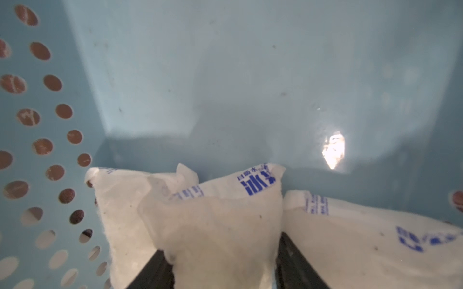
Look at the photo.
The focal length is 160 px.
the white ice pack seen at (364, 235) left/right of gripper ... right
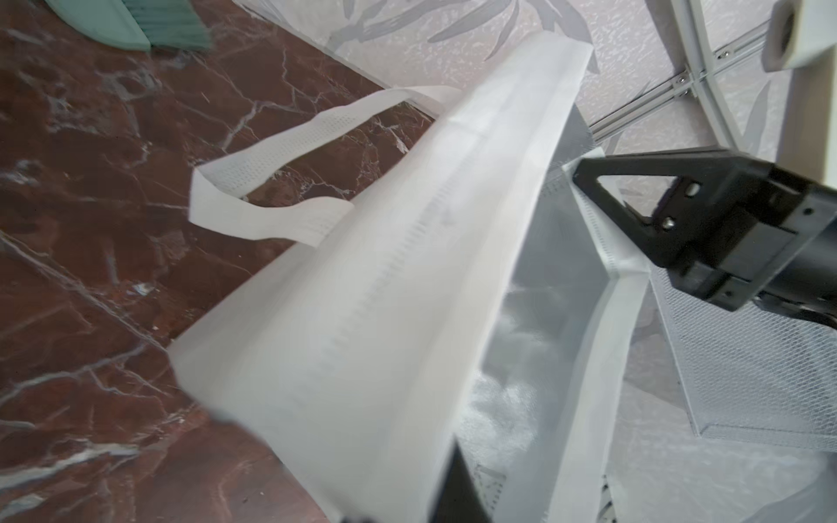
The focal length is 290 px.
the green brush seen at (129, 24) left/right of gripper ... left
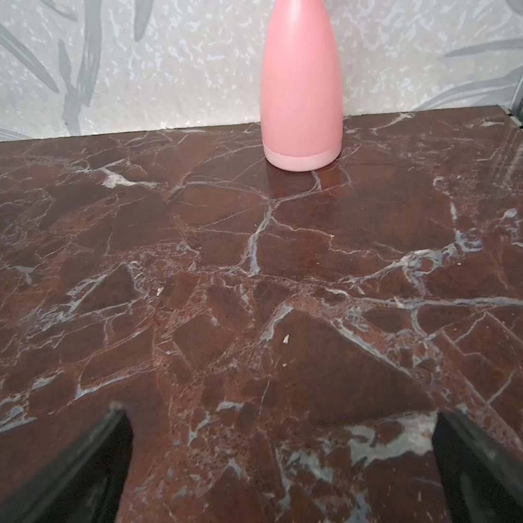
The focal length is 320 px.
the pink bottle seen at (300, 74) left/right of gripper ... right
